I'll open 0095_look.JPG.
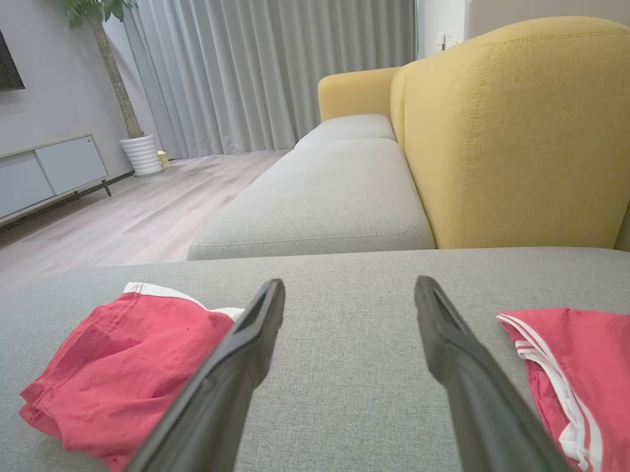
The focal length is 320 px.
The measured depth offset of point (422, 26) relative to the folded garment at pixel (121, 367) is 99.4 inches.
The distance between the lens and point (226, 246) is 28.8 inches.
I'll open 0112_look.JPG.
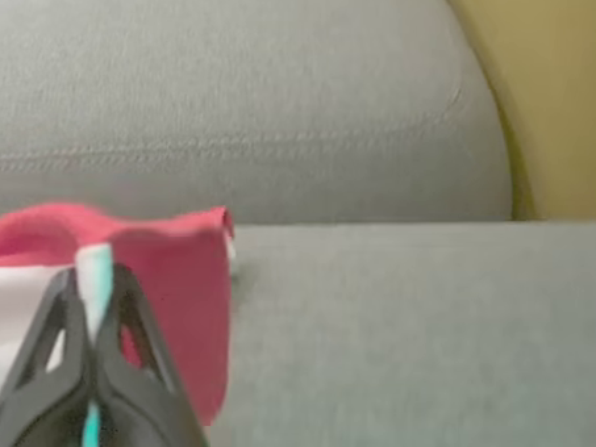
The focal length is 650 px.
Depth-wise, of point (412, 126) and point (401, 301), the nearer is point (401, 301).
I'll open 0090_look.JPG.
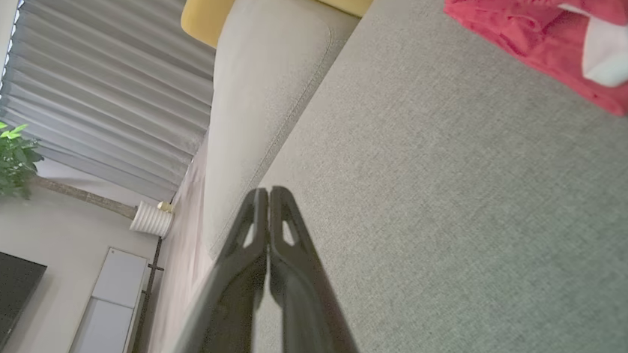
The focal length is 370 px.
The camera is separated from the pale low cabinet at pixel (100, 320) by 92.7 inches.
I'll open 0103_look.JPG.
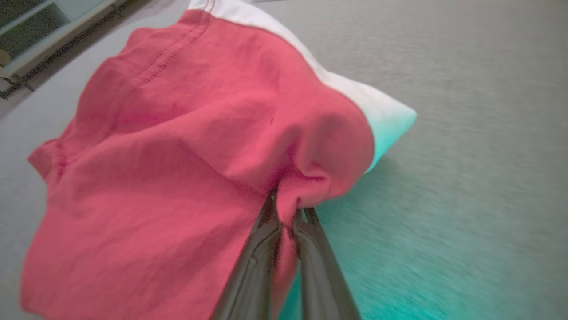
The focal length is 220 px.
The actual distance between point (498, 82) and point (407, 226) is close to 4.4 inches.
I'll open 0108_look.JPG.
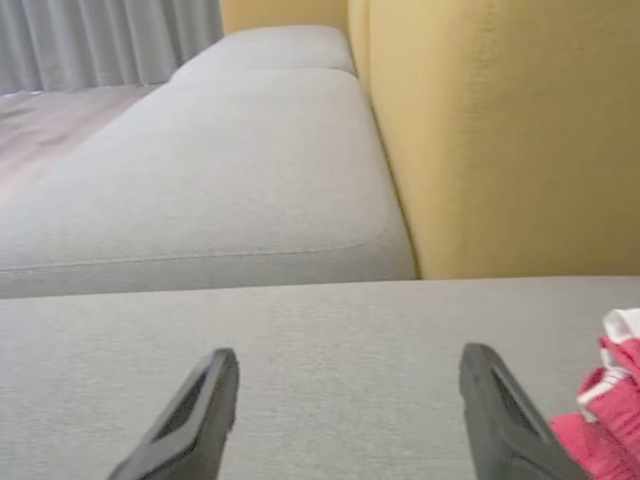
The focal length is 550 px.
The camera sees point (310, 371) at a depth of 13.3 inches.
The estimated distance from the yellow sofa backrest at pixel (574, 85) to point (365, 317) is 10.8 inches.
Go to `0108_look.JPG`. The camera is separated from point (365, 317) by 15.7 inches.
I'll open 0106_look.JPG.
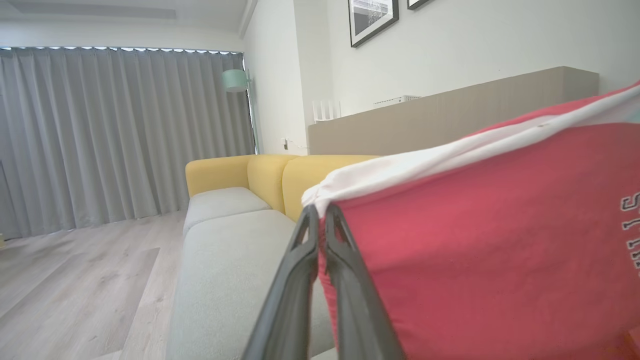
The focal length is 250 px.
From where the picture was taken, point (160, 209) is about 128.6 inches away.
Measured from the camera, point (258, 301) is 24.8 inches away.
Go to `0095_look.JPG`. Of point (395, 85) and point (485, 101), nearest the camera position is point (485, 101).
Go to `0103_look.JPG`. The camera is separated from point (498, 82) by 5.0 inches.
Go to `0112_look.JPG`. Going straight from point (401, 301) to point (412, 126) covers 7.9 inches.
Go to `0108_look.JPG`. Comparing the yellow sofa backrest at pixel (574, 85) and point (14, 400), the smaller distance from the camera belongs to point (14, 400).
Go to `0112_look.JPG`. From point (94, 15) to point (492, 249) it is 14.4 inches.
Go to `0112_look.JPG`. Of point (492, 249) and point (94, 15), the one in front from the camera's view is point (492, 249).
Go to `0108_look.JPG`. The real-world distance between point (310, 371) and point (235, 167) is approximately 19.2 inches.
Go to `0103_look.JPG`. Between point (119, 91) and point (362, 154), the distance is 5.3 inches.
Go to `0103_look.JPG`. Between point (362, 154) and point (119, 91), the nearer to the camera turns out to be point (362, 154).
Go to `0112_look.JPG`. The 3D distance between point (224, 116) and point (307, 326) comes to 8.5 inches.
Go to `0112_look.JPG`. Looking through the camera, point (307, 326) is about 9.7 inches away.
